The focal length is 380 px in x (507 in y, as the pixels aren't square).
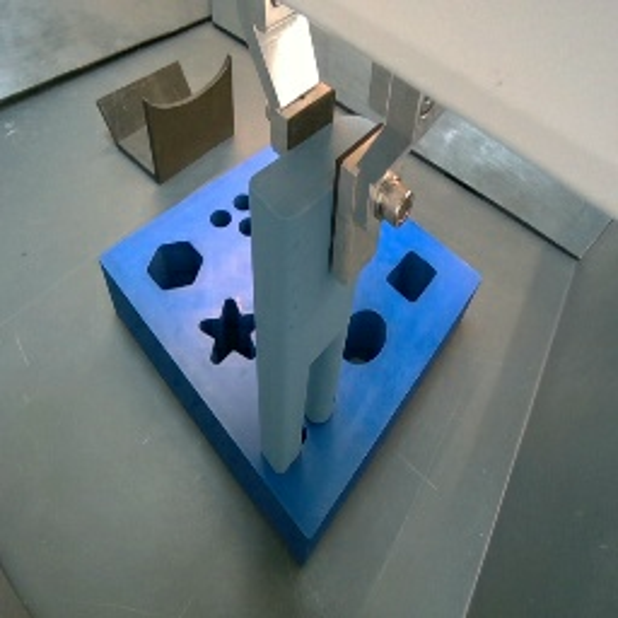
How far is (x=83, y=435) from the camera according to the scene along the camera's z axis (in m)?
0.278

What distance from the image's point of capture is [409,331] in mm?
290

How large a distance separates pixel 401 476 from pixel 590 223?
333mm

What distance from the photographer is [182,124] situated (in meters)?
0.418

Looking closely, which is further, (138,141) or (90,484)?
(138,141)

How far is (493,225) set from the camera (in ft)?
1.468

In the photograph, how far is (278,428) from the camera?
0.198 m

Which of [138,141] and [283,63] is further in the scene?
[138,141]

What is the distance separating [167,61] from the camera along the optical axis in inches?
22.60

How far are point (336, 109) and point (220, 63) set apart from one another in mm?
193

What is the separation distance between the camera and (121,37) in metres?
0.562

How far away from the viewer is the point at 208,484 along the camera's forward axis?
0.886ft

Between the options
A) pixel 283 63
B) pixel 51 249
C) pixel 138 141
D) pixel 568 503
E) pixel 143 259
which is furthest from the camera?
pixel 138 141

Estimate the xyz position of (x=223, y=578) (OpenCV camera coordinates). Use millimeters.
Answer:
(-50, 129, 242)

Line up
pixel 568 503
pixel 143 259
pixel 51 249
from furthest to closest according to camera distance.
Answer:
1. pixel 51 249
2. pixel 143 259
3. pixel 568 503

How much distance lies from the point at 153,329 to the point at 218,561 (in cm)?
12.7

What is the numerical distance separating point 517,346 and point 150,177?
411 mm

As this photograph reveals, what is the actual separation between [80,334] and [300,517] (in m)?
0.228

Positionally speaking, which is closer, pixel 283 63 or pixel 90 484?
pixel 283 63

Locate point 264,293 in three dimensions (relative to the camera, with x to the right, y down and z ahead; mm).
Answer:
(-14, -5, 145)

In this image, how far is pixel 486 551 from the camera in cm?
26.4

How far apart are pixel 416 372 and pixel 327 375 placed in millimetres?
88

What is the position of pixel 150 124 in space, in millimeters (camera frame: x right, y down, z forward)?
(-155, -145, 387)
